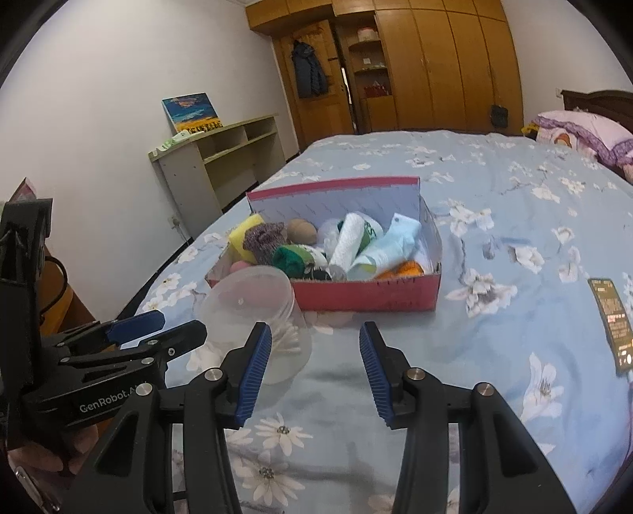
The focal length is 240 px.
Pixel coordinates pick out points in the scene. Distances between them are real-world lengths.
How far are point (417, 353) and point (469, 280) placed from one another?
11.1cm

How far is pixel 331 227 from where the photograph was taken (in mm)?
351

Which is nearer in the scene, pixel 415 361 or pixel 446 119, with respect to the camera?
pixel 415 361

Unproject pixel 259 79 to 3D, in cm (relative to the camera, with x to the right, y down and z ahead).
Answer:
(-68.0, -219.5, 219.8)

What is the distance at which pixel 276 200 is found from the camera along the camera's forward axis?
383mm

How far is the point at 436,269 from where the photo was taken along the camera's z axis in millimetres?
222

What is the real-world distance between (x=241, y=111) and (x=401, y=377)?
2594 mm

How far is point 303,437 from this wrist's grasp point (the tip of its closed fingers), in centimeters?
11.2

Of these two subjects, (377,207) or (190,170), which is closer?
(377,207)

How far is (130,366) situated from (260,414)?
0.459 ft

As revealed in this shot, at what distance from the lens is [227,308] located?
0.20m

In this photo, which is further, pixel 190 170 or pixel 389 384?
pixel 190 170

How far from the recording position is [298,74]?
2.46 m

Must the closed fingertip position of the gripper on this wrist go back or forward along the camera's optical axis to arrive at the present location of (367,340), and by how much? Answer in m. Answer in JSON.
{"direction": "back", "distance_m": 0.024}

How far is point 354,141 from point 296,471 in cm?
124.0

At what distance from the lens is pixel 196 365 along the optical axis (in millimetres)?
243

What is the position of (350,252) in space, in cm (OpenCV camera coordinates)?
(3.8, -1.5, 27.5)

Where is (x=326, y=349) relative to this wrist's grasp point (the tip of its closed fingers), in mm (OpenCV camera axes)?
(8, 47, 102)

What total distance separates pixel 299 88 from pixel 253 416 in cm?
347.2

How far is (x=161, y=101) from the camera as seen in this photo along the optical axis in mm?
1121

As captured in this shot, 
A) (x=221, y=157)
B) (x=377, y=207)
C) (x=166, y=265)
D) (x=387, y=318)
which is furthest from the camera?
(x=221, y=157)

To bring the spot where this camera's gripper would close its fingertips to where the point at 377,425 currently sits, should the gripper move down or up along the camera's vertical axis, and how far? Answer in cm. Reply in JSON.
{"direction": "down", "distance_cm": 9.3}

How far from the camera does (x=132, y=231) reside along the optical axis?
1.13 metres

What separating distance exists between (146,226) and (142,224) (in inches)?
1.27

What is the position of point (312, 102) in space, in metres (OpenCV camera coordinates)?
(-0.068, -2.206, 2.774)

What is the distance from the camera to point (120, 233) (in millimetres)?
1053

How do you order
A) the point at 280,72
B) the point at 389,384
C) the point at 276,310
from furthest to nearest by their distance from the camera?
the point at 280,72 > the point at 276,310 > the point at 389,384
